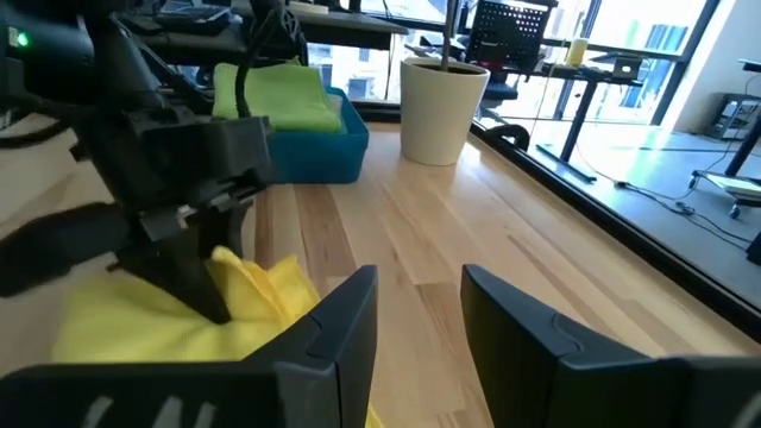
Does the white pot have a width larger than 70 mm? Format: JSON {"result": true}
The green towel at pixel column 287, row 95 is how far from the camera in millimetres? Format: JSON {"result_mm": 504}
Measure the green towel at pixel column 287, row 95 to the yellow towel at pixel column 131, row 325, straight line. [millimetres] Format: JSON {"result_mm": 347}
